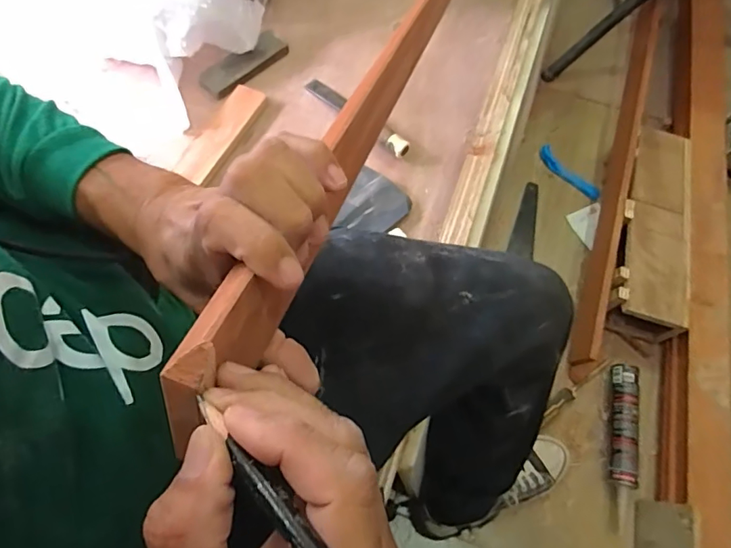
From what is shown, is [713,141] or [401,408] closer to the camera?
[401,408]

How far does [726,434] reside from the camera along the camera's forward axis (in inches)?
33.79

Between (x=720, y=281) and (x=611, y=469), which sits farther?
(x=720, y=281)

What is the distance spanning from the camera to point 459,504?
756 mm

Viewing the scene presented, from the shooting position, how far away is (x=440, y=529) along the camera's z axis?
31.52 inches

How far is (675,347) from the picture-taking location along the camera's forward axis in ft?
3.061

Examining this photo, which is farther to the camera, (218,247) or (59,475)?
(59,475)

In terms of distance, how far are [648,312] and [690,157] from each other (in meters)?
0.380

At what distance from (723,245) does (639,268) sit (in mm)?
204

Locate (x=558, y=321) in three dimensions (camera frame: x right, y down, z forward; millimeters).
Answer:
(188, 46, 505)

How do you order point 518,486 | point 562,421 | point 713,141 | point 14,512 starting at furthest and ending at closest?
point 713,141 > point 562,421 > point 518,486 > point 14,512

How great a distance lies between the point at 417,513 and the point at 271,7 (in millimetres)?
865

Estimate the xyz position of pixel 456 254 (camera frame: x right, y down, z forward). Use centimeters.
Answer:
(9.1, -2.0, 51.5)

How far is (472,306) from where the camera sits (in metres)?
0.485

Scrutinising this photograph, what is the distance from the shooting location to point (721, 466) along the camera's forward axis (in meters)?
0.852

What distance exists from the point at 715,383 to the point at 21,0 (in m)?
1.451

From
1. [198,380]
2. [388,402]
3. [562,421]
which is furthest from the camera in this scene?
[562,421]

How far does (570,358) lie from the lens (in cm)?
97.3

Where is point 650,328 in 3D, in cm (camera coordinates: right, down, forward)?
(52.4, 10.0, 95.9)

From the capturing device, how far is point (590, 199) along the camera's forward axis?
112.1 centimetres

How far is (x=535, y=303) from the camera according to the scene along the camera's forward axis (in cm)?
49.1

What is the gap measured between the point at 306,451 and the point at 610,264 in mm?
914

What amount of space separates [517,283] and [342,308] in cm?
17.0
